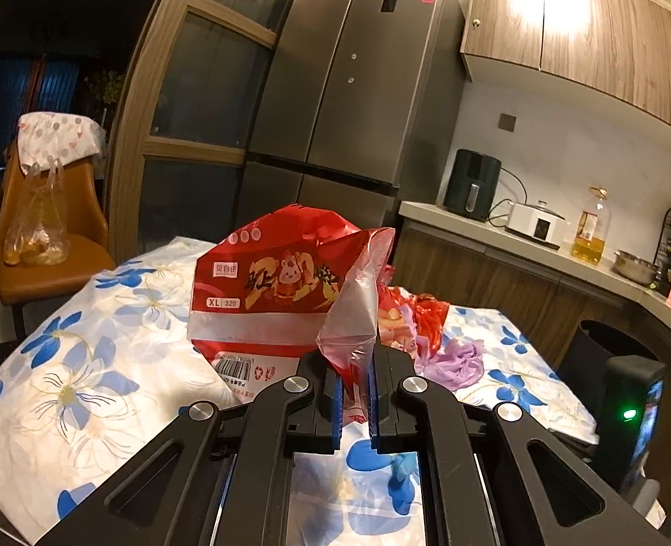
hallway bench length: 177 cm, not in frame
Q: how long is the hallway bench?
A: The hallway bench is 177 cm long.
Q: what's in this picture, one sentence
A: A black gripper is holding a red plastic package over a table with a blue floral cloth, with a kitchen behind it.
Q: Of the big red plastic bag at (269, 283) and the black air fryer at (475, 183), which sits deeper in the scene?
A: the black air fryer
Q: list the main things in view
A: gripper, red package, purple and red bags, floral tablecloth, chair, fridge, counter, black air fryer, bottle, metal pot
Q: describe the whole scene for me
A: Black gripper jaws hold a red and white plastic package above a table covered in a white cloth with blue flowers. Behind it are a grey fridge and a counter with a few appliances and a bottle of yellow liquid. A brown chair with a clear plastic bag on it is off to the left.
